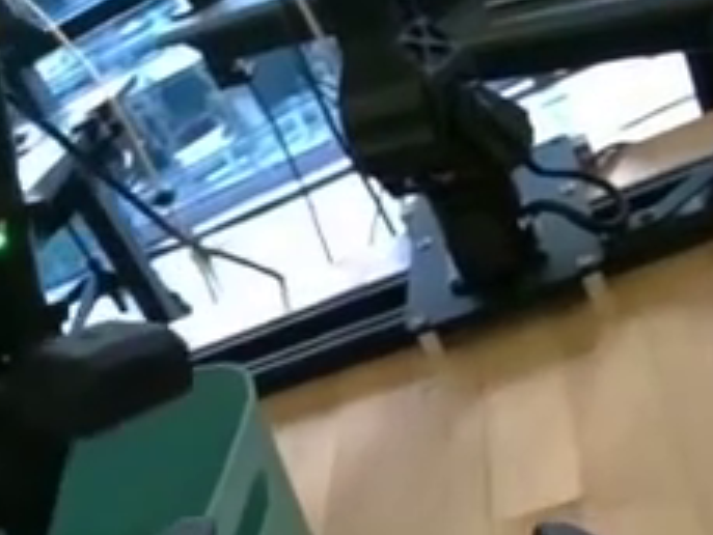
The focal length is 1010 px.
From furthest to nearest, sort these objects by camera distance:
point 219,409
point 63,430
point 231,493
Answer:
point 219,409, point 231,493, point 63,430

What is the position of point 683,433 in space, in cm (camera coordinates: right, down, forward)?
(15.7, 8.1, 49.4)

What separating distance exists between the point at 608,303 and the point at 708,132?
190mm

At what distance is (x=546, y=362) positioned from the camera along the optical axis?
596 millimetres

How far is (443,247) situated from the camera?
663 millimetres

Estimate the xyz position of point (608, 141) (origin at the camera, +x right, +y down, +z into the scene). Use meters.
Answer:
(0.189, -0.093, 0.797)

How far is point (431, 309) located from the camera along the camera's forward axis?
66.4cm

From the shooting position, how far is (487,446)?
55.0 centimetres

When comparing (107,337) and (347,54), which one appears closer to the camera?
(107,337)

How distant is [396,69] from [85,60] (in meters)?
2.962

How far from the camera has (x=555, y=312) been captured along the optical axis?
2.096ft

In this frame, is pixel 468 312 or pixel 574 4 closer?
pixel 468 312

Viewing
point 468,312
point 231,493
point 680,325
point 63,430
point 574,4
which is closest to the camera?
point 63,430

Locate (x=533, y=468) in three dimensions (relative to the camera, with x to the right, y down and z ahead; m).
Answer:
(0.091, 0.104, 0.518)

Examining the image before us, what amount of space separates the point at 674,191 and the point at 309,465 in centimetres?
29.1

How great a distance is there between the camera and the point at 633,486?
18.81 inches

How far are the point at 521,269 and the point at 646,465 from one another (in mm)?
192

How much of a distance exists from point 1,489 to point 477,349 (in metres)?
0.338

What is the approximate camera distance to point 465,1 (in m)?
1.019

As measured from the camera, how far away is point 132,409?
34.8 cm

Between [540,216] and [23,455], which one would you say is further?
[540,216]

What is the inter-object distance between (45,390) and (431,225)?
0.454 metres

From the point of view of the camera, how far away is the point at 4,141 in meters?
0.363
